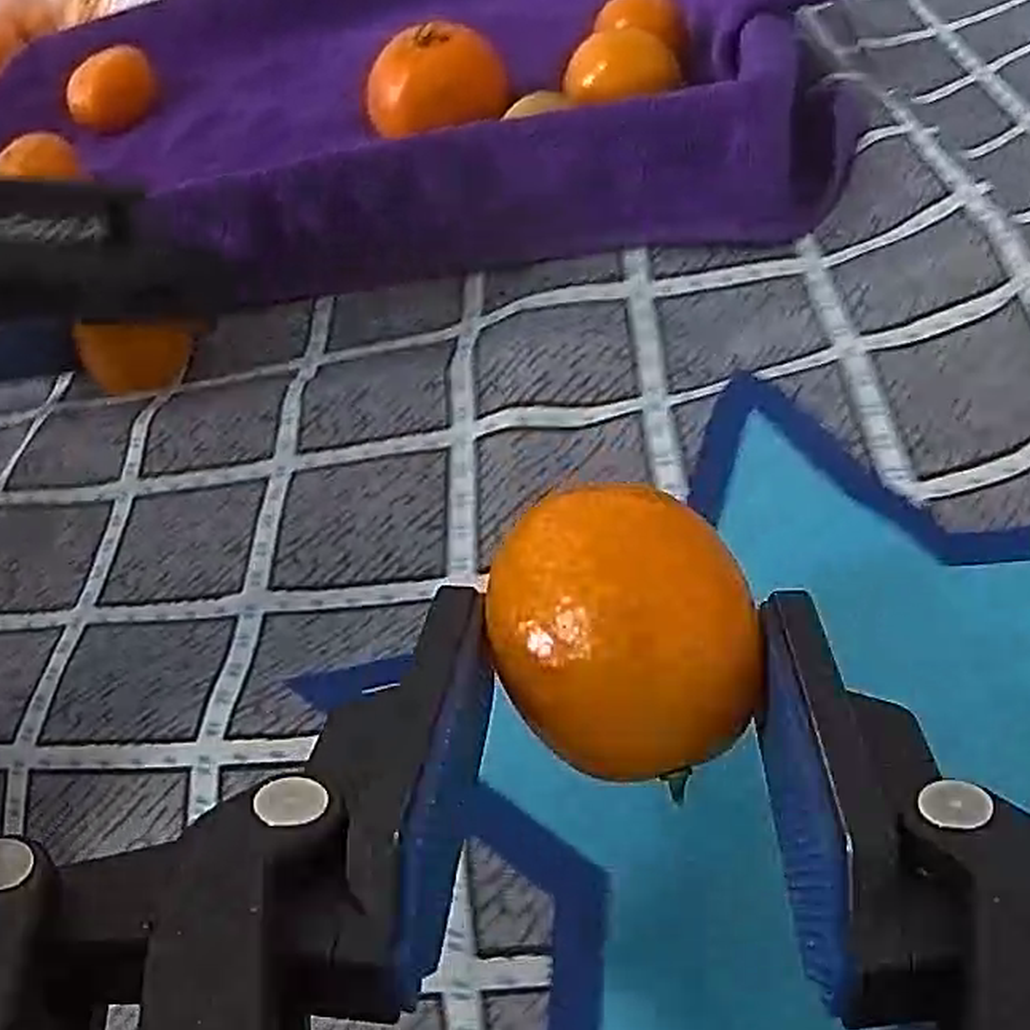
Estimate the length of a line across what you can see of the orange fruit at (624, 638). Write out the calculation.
True span ~ 3.3 cm
Edge pixels: (596, 487), (650, 777)
Span in pixels = sqrt((650 - 596)**2 + (777 - 487)**2) = 295 px
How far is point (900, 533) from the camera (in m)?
0.170
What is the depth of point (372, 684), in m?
0.160
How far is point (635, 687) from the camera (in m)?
0.099
